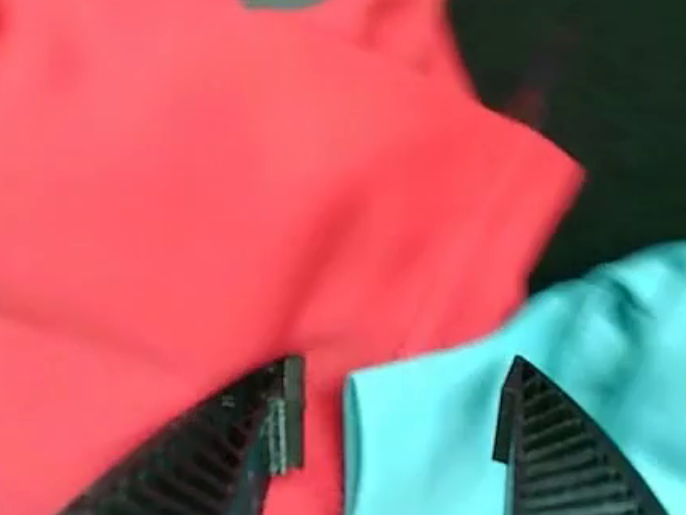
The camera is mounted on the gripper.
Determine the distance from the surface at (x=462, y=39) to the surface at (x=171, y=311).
approx 7.2 centimeters
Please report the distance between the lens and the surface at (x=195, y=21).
That's 12.5 centimeters.
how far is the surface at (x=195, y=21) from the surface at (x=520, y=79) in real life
5.9 centimeters or so.
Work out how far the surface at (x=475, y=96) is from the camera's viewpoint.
13.5 centimeters, roughly.
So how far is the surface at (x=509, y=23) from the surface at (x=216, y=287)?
Roughly 7.1 centimeters in a straight line.
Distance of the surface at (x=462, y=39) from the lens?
Looks like 13.4 centimeters.
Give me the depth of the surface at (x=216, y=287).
About 12.9 centimeters from the camera.
